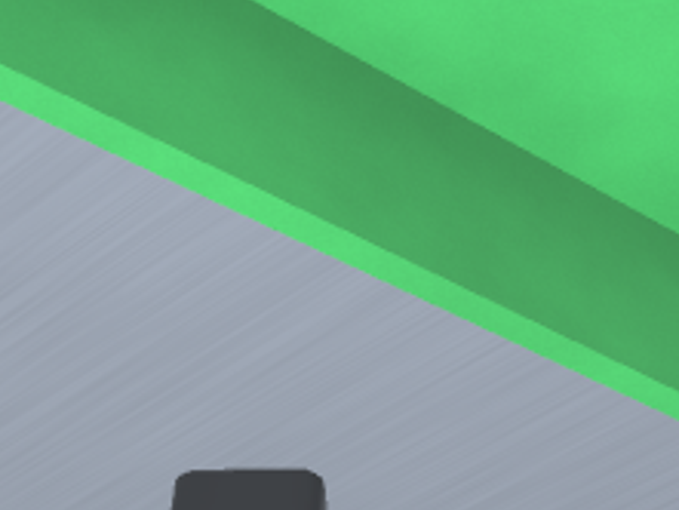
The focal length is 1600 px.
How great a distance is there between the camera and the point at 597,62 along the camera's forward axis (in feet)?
0.97

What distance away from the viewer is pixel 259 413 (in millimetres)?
375

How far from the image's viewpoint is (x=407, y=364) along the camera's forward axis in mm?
363

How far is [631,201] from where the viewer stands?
322mm

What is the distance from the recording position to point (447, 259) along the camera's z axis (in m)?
0.27

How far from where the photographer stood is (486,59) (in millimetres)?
296
